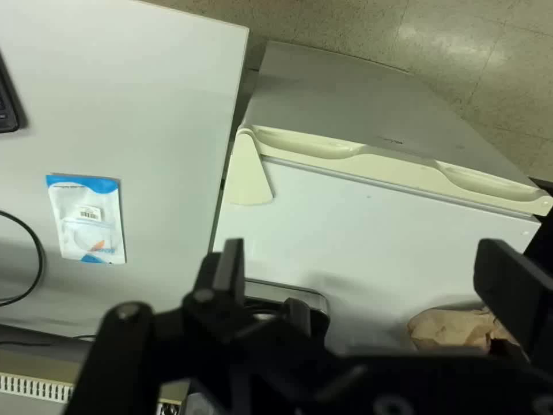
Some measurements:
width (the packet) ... 4.8in
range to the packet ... 29.8in
